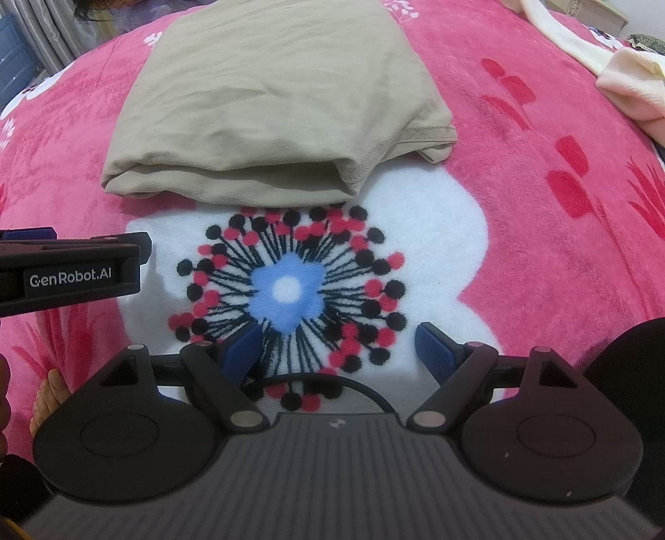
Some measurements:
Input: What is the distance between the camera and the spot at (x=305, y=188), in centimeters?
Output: 15.5 cm
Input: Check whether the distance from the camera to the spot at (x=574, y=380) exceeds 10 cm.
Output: No
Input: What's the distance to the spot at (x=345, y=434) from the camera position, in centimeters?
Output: 5.4 cm
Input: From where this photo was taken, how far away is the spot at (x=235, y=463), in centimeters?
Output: 4.4 cm
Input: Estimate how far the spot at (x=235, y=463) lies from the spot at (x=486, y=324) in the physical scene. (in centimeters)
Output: 13.8 cm
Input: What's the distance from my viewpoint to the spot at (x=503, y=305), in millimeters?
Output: 148 mm
